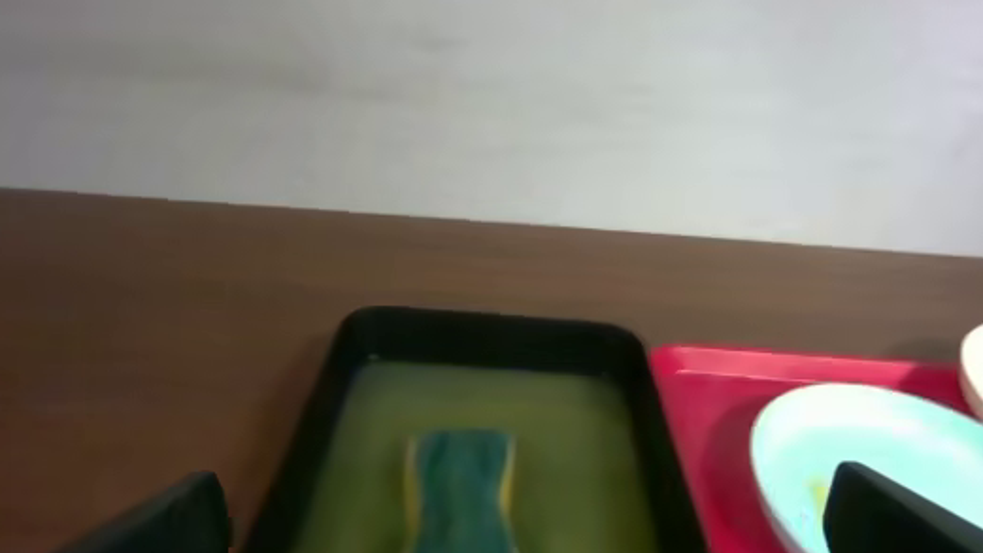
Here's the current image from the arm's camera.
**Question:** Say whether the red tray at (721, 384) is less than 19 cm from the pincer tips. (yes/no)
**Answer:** No.

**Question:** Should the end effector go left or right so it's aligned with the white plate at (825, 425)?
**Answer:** right

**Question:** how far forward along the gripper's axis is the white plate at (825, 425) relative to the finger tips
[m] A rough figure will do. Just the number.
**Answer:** 0.23

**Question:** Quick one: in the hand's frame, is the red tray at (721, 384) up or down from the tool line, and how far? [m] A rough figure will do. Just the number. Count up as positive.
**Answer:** -0.17

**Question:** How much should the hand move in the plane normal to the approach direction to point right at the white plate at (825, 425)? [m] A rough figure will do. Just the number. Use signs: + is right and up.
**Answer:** [0.18, -0.18]

